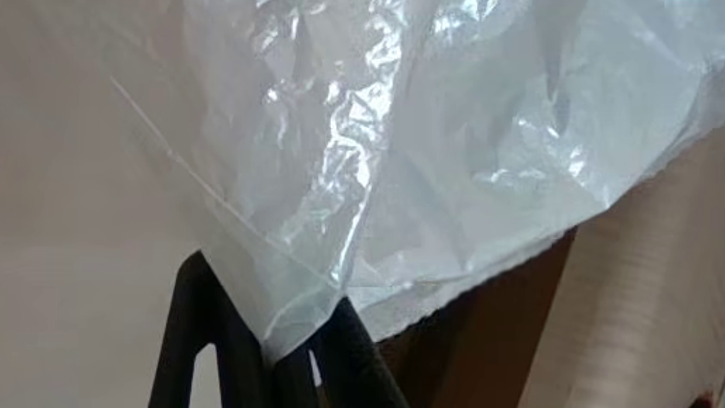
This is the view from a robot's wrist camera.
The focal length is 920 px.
the spot at pixel 628,346 distance to camera: 30in.
distance camera to the spot at pixel 663,206: 31in.
estimated 3D distance, the spot at pixel 628,346 to the spot at pixel 653,362: 2in.
est. distance the spot at pixel 584,277 to the spot at pixel 721,310: 8in.
the spot at pixel 584,277 z distance from camera: 31in.
foreground pick, the spot at pixel 721,310 vs the spot at pixel 590,400: The spot at pixel 590,400.
straight-line distance the spot at pixel 575,389 to the spot at pixel 663,206: 6in.
the spot at pixel 575,389 distance to camera: 30in.
